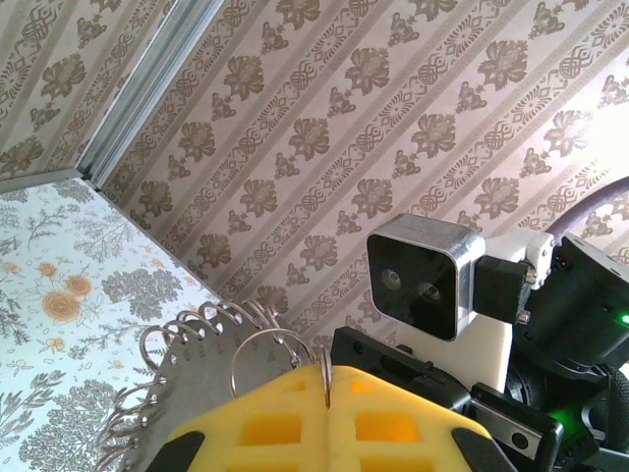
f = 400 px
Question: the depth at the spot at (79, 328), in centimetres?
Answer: 45.5 centimetres

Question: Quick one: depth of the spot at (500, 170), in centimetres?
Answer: 60.8 centimetres

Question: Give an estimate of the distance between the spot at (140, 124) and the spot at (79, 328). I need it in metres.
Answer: 0.375 metres

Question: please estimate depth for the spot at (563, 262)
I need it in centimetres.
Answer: 19.7 centimetres

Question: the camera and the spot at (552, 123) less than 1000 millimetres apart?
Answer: yes

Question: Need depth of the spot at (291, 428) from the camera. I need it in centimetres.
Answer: 7.1 centimetres

